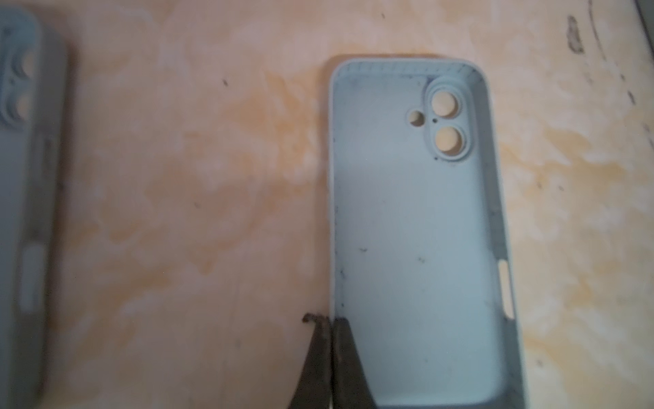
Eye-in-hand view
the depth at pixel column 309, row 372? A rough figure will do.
0.07m

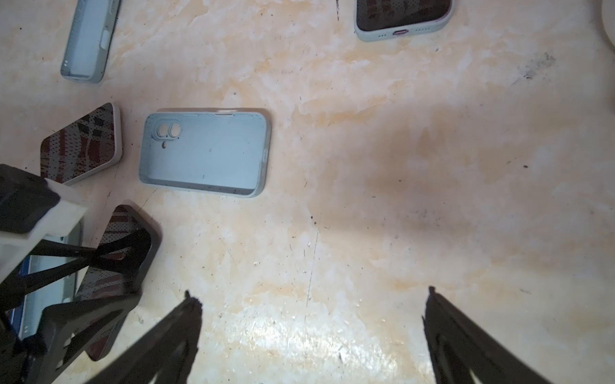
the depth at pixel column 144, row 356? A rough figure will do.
0.07m

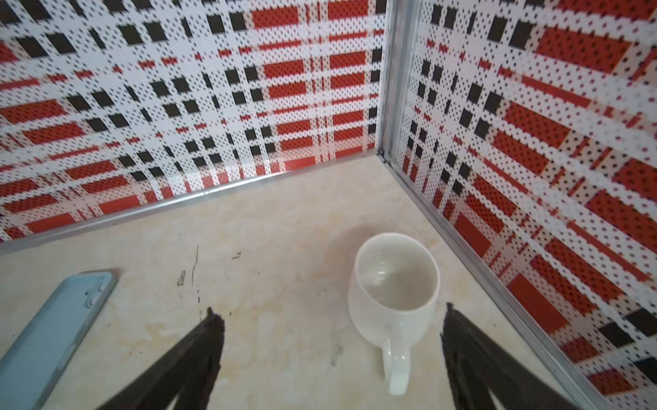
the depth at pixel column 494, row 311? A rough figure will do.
0.27m

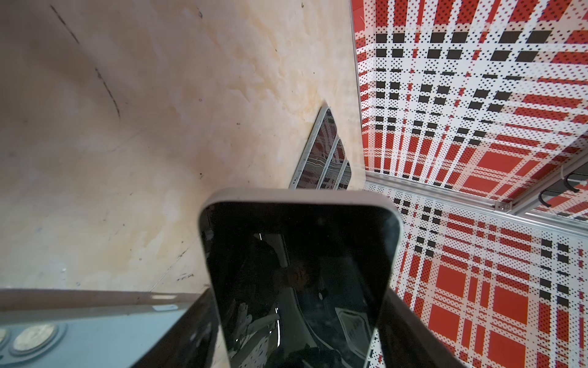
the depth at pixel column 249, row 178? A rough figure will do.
0.22m

